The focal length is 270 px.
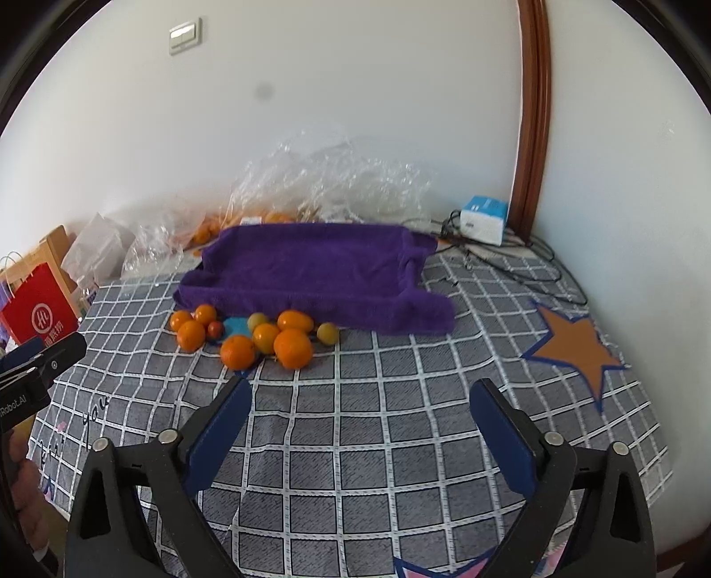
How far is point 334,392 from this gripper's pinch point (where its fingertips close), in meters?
0.139

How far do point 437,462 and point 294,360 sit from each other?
0.166 meters

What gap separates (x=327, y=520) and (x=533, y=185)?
2.422 feet

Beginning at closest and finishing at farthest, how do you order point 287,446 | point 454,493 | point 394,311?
point 454,493
point 287,446
point 394,311

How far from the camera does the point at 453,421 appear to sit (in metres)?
0.224

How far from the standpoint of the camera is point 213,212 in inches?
21.74

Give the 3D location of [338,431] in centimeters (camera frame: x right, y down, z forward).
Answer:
(-1.9, 11.3, 22.2)

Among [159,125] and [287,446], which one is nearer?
[287,446]

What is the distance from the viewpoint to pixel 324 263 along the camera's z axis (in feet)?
1.406

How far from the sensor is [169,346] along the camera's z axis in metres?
0.295

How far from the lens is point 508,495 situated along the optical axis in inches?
6.32

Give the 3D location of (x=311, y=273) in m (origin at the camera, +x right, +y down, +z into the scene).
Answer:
(-0.074, -0.044, 0.407)

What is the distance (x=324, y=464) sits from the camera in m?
0.197

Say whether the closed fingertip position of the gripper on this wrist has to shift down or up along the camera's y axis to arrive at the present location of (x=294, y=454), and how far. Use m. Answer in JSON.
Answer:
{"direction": "down", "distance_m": 0.092}

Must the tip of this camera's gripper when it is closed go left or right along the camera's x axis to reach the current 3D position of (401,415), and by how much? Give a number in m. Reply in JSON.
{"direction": "right", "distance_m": 0.037}

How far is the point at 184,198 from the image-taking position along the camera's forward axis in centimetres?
55.5

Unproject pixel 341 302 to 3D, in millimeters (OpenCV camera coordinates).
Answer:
(-22, 0, 312)

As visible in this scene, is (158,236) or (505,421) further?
(158,236)

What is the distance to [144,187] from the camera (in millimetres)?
516

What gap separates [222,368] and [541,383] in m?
0.352

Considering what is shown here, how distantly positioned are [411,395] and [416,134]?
53.4cm

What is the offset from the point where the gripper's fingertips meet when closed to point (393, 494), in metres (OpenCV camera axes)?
(0.025, 0.116, 0.050)

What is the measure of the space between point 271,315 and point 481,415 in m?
0.285

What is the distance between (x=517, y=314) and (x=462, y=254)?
16.5 cm

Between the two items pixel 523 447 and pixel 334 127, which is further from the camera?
pixel 334 127

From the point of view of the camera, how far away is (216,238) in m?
0.542

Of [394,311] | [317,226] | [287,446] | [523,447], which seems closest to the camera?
[523,447]
